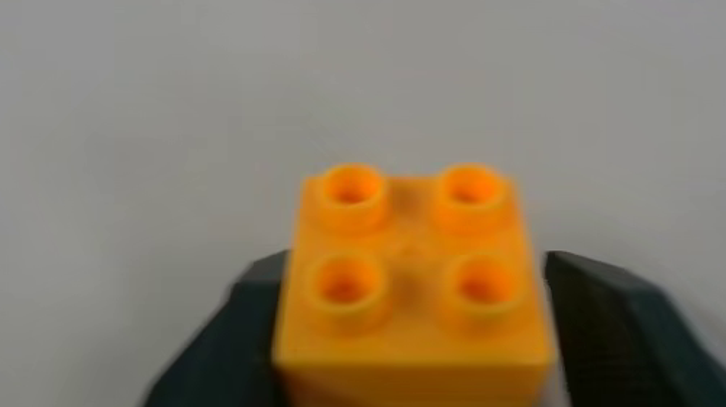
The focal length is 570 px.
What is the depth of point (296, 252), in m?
0.080
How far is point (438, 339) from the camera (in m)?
0.068
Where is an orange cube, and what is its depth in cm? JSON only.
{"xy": [413, 341], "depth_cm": 6.8}
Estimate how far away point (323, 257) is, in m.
0.074
